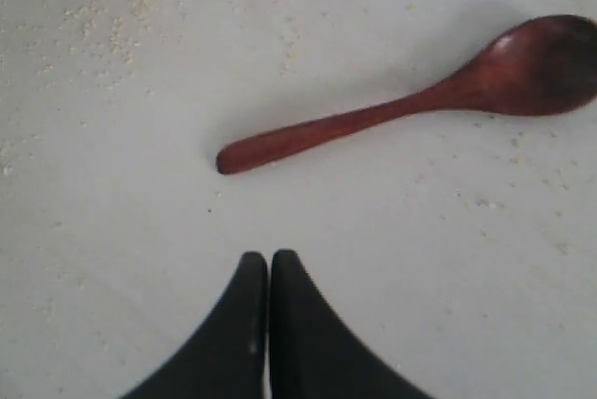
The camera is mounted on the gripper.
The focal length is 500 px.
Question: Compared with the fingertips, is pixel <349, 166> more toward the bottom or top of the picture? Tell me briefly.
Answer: Pixel <349, 166> is nearer the top of the picture than the fingertips.

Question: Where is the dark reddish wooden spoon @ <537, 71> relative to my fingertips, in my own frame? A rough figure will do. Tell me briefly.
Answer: Move the gripper 11 cm right, 3 cm up and 11 cm forward.

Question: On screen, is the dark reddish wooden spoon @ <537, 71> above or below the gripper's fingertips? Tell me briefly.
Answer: In the photo, the dark reddish wooden spoon @ <537, 71> is above the gripper's fingertips.

